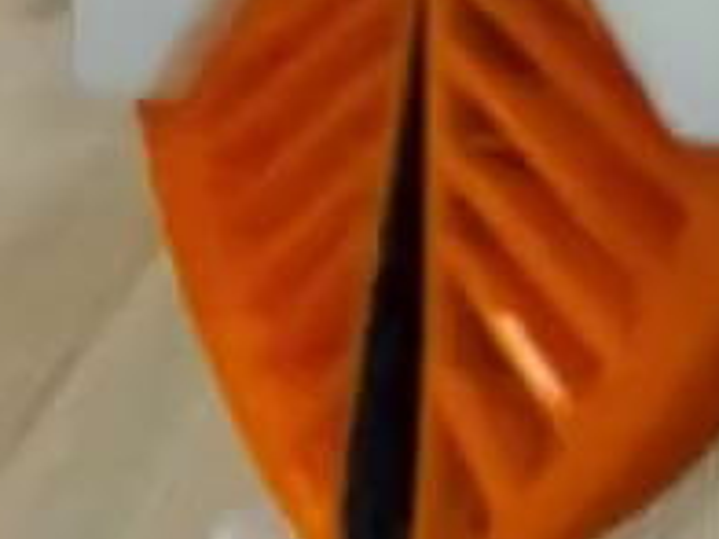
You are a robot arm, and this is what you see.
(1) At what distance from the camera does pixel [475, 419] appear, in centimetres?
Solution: 14.2
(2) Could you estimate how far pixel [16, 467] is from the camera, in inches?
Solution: 15.6
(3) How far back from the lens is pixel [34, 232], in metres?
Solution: 0.492
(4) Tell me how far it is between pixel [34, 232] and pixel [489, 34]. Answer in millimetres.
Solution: 371
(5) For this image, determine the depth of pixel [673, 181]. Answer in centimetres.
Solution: 12.5
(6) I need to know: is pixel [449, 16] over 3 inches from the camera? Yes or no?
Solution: Yes.
